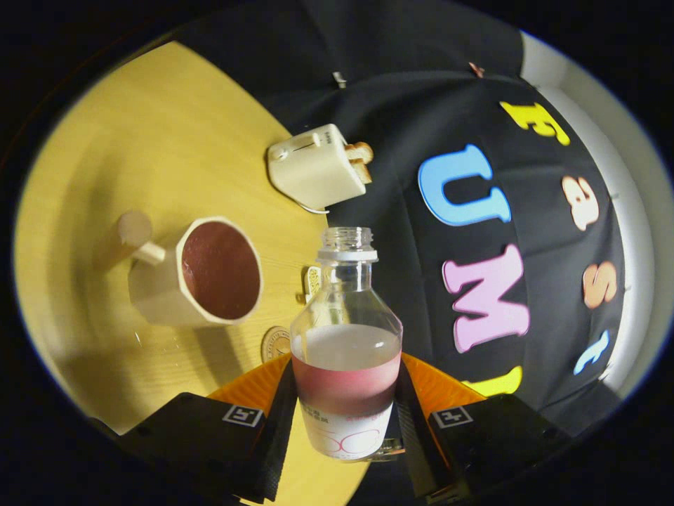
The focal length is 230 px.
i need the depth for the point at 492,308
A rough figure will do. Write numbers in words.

Five hundred ninety-six millimetres.

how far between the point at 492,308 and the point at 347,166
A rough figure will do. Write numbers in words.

Six hundred forty-four millimetres.

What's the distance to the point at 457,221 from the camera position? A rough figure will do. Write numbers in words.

Six hundred sixty millimetres.

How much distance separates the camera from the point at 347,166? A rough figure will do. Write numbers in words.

Four hundred sixteen millimetres.

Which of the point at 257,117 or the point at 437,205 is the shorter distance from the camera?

The point at 257,117.

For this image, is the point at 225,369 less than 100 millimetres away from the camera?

No.

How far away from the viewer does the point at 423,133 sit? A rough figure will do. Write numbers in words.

Seven hundred nineteen millimetres.

